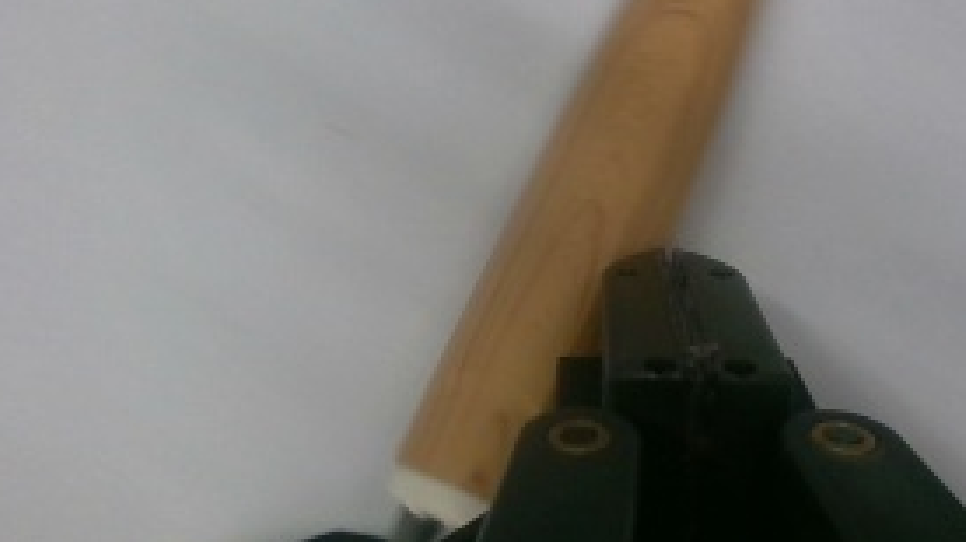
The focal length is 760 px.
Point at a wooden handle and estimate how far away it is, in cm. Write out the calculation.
Pixel: (610, 183)
Endpoints: (541, 166), (669, 230)
Size in the image = sqrt((669 - 541)^2 + (230 - 166)^2) = 143 px
Real size: about 2.4 cm
Depth = focal length * real size / size in the image = 760 * 2.4 / 143 = 12.8 cm
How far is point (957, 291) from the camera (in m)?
0.127
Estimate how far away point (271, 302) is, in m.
0.118
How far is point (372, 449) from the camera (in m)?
0.112
